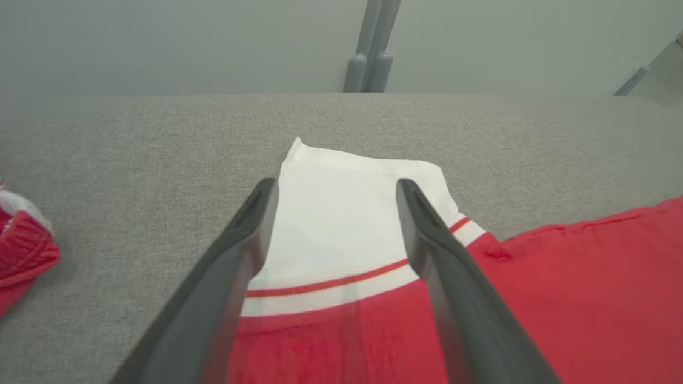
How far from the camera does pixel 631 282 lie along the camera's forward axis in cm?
20.0

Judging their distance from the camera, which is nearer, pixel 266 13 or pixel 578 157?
pixel 578 157

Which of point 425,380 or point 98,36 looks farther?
point 98,36

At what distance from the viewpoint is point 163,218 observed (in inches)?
6.71

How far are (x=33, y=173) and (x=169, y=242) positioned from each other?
108 millimetres

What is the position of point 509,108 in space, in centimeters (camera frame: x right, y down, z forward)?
(17.8, -8.9, 31.4)

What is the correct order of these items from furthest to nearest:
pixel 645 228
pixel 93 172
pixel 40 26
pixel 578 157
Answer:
pixel 40 26 → pixel 578 157 → pixel 645 228 → pixel 93 172

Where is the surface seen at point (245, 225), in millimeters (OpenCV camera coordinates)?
(-27, 10, 84)

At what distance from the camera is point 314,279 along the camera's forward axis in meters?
0.165

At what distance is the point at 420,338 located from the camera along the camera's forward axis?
6.11 inches

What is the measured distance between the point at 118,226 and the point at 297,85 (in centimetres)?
46.3

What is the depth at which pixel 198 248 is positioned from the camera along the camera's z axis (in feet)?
0.537

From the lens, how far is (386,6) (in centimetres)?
48.1

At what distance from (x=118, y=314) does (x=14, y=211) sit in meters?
0.066

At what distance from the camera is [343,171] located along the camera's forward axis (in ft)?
0.697

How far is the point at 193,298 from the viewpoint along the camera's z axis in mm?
64

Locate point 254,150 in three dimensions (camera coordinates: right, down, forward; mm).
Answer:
(-64, -31, 214)

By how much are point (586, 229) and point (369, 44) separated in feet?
1.472

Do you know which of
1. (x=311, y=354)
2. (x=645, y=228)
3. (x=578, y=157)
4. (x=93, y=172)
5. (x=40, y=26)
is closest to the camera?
(x=311, y=354)

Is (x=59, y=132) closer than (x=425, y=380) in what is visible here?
No

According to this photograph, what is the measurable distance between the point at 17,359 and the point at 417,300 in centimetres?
19.1

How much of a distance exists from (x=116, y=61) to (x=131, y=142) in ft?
1.190

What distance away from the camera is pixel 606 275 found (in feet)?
0.656
